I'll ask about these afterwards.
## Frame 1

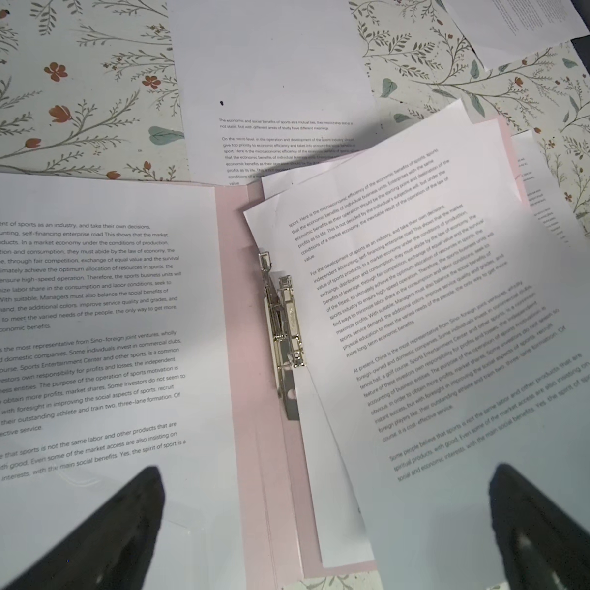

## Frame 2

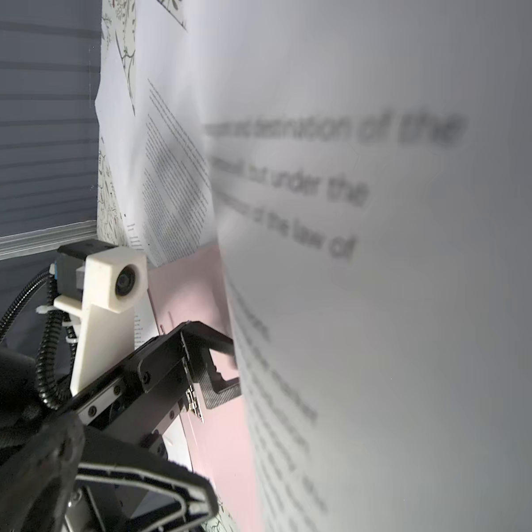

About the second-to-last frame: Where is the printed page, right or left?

left

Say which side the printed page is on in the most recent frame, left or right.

left

